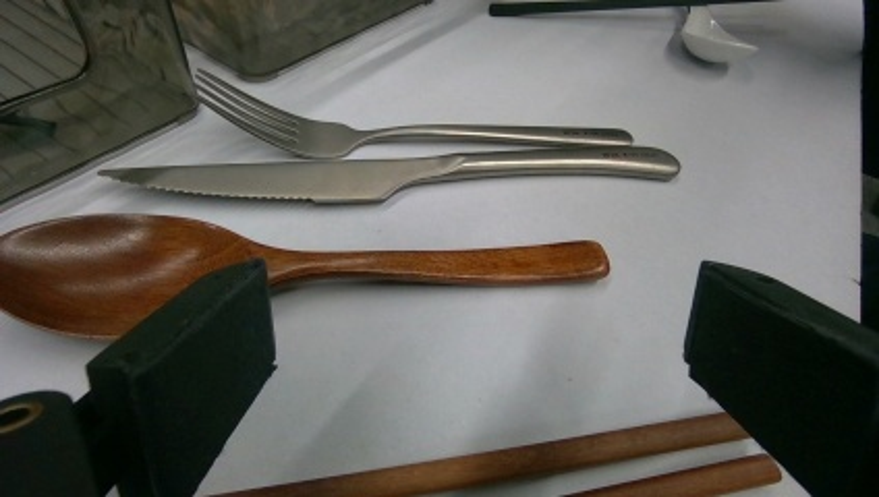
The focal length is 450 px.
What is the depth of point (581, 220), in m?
0.178
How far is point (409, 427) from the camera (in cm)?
11.9
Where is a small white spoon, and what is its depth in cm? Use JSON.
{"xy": [710, 42], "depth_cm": 27.1}
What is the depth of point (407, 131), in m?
0.193
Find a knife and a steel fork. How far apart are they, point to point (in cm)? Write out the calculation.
Knife: at (324, 181), depth ≈ 16.7 cm
Steel fork: at (312, 139), depth ≈ 18.3 cm
Gap in the image plane ≈ 2.1 cm
Depth gap = 18.3 − 16.7 = 1.6 cm
Straight-line distance = √(gap in the image plane² + depth gap²) = √(2.1² + 1.6²) = 2.6 cm
